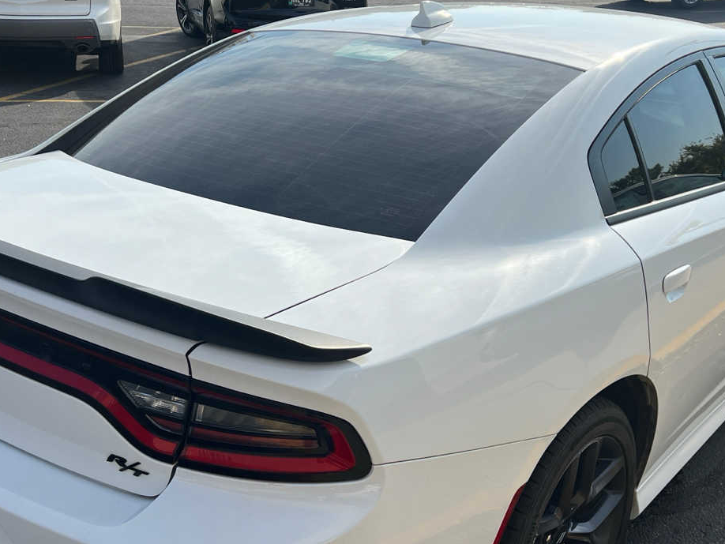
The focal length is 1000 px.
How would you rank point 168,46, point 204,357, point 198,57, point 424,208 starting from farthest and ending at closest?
point 168,46, point 198,57, point 424,208, point 204,357

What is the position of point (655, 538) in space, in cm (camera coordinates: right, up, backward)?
(99, -89, -332)

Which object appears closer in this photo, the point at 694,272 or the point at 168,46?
the point at 694,272

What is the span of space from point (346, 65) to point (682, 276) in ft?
3.99

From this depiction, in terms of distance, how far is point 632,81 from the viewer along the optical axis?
2963mm

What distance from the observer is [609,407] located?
2559 millimetres

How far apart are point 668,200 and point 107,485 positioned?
5.94ft

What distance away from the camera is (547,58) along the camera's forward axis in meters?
3.05

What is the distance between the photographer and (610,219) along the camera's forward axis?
8.81 feet

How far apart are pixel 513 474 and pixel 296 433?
1.92 feet

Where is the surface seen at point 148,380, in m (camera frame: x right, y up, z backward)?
(-0.42, -0.21, -1.93)

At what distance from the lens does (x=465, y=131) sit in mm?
2724

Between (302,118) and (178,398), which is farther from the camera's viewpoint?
(302,118)

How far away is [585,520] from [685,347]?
61 centimetres

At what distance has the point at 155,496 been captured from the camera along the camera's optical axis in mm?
1932

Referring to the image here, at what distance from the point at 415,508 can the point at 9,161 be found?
1.86 metres

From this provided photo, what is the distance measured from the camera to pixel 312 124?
9.51 ft

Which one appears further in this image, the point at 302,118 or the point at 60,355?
the point at 302,118

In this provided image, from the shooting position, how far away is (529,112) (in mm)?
2742

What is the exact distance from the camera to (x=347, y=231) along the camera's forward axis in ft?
7.95

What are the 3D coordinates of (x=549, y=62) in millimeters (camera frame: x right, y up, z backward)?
(556, 621, -3022)

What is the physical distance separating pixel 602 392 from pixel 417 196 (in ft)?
2.31

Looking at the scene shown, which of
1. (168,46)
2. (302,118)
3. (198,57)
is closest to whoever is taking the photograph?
(302,118)
